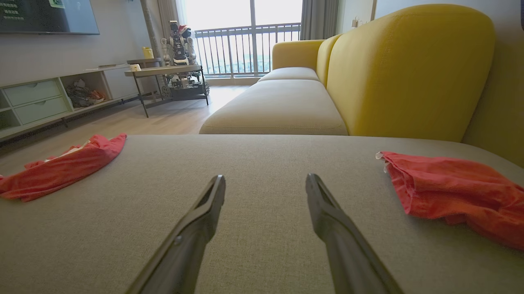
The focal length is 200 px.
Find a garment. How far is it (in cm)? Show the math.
Position in the image: (50, 174)
Edge pixels: (59, 156), (71, 183)
Apparent size = √((71 − 59)² + (183 − 156)²) = 30 px
Actual size ≈ 5.3 cm
Depth = focal length × actual size / apparent size = 200 × 5.3 / 30 = 35.3 cm
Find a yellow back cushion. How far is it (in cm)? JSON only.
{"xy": [410, 62], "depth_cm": 52.9}
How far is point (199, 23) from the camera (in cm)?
380.3
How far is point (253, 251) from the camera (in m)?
0.23
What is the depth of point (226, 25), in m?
3.73
